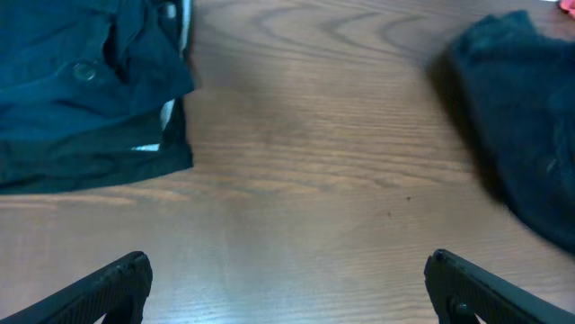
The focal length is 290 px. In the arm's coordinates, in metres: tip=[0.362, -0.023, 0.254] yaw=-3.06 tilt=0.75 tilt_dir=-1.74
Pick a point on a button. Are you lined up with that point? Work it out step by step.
Button: at (84, 71)
Spot straight below the gripper: (237, 249)
Gap right in the image ≈ -0.150 m
Gap up in the image ≈ 0.153 m
Image right, in the arm's axes = (cos(yaw), sin(yaw)) = (cos(-3.06), sin(-3.06)) = (-0.997, -0.082)
Image up, in the arm's axes = (-sin(yaw), cos(yaw)) = (0.082, -0.997)
Move = gap right × image right + gap up × image up = -0.150 × (-0.997, -0.082) + 0.153 × (0.082, -0.997) = (0.162, -0.140) m
New position = tip + move = (0.362, -0.023) + (0.162, -0.140) = (0.524, -0.163) m
Distance to move = √(0.162² + (-0.140)²) = 0.214 m
Lined up (within 0.02 m)? 0.214 ≥ 0.02, so no
